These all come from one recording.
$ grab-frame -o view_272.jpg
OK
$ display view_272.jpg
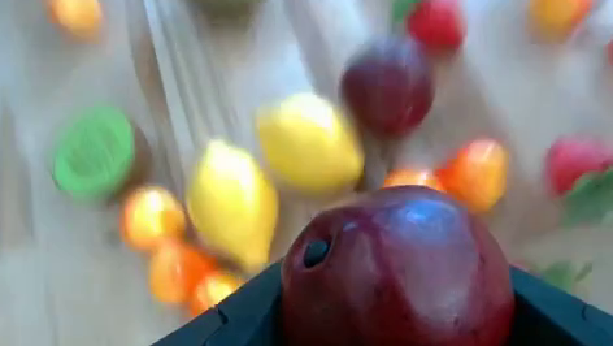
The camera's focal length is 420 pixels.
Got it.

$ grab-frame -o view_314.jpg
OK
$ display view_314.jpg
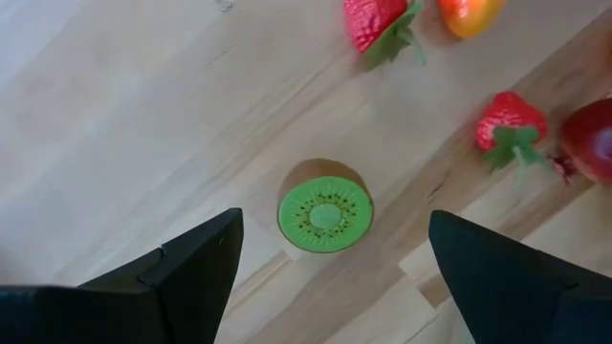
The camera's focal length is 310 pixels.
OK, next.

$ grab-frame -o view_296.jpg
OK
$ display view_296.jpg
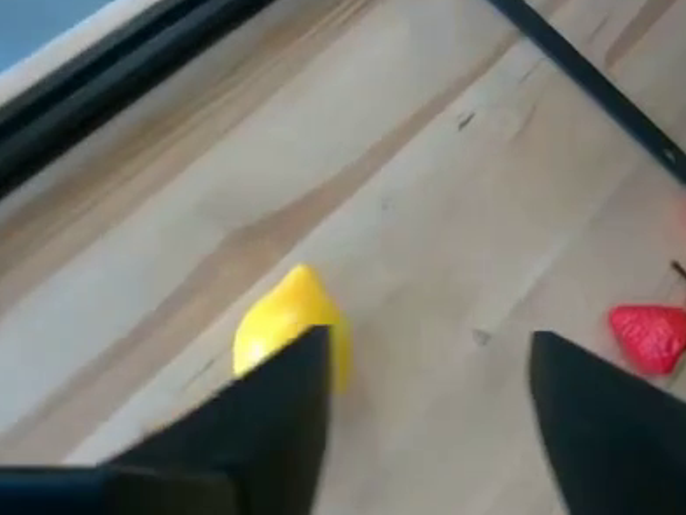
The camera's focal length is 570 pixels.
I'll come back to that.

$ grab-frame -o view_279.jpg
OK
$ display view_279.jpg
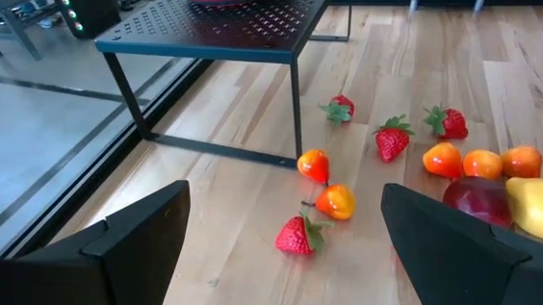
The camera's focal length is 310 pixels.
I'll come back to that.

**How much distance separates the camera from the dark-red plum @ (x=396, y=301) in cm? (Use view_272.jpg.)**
Estimated at 6.6 centimeters.

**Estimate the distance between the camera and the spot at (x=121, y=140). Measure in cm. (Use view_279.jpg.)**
Close to 38.5 centimeters.

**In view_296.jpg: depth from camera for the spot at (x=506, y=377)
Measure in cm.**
It's roughly 24.7 centimeters from the lens.

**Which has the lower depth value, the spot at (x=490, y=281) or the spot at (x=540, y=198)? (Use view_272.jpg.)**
The spot at (x=490, y=281) is in front.

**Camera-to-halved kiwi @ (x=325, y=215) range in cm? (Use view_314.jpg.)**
It's about 15.6 centimeters away.

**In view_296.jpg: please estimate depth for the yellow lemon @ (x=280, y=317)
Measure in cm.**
The depth is 20.8 centimeters.

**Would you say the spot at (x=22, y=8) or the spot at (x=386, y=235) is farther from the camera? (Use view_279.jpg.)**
It would be the spot at (x=22, y=8).

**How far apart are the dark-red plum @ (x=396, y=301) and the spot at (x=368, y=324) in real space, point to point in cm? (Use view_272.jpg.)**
~0.6 centimeters

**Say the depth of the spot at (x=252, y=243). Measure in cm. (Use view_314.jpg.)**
Around 19.0 centimeters.

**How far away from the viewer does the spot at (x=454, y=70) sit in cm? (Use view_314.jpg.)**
It's 18.5 centimeters away.

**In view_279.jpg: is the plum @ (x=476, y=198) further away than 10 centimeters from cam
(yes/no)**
Yes.

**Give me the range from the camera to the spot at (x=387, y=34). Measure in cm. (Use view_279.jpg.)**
That's 54.1 centimeters.

